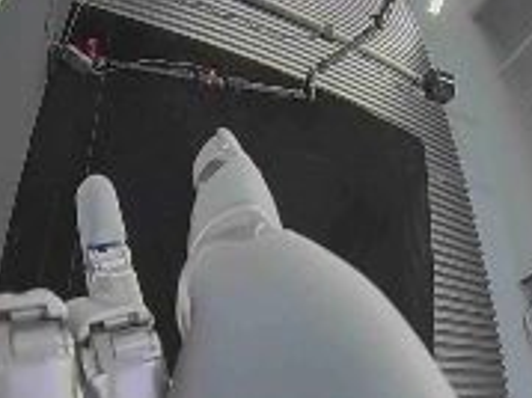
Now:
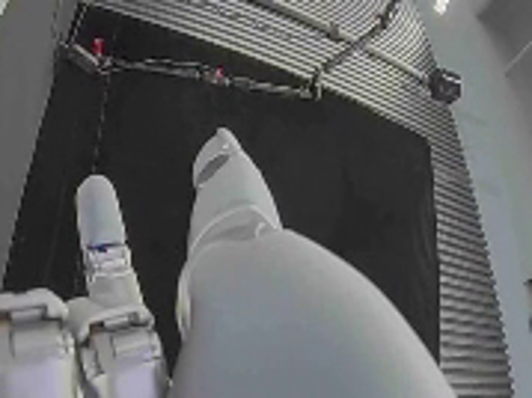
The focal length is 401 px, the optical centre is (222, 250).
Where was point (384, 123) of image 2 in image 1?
[378, 123]
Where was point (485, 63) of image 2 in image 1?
[480, 64]
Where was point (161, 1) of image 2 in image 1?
[156, 1]
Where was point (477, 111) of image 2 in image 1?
[471, 111]
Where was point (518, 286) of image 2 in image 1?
[512, 286]
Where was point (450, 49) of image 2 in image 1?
[444, 49]
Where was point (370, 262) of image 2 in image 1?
[364, 262]
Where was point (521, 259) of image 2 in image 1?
[515, 259]
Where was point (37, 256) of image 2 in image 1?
[31, 256]
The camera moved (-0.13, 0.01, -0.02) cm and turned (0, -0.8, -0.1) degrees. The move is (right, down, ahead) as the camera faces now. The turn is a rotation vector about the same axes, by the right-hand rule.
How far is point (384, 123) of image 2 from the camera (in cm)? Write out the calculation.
Match in image 1: (378, 123)
Lens distortion: too large to triangulate
Estimated depth: about 128.0 cm
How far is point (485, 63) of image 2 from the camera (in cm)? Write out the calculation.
Match in image 1: (480, 64)
Lens distortion: too large to triangulate
Estimated depth: about 248.6 cm
